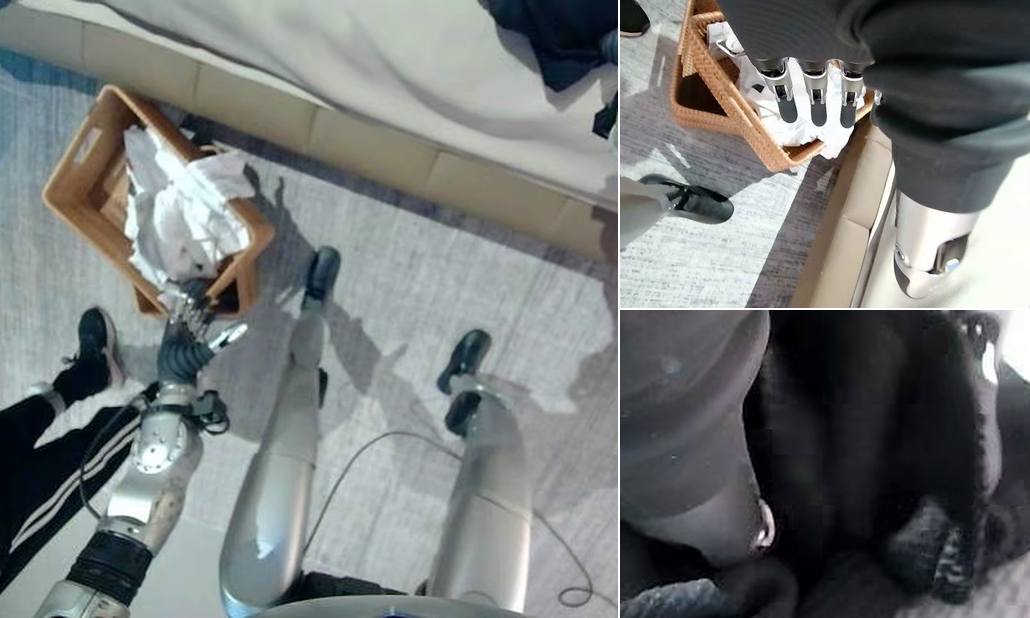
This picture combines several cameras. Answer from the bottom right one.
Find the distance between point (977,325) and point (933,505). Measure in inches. 1.7 inches
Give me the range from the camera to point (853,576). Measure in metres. 0.087 metres
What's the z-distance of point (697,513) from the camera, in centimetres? 6.6 centimetres
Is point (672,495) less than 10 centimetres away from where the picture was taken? Yes
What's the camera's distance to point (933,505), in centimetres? 8.8 centimetres
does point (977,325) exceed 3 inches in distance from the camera Yes
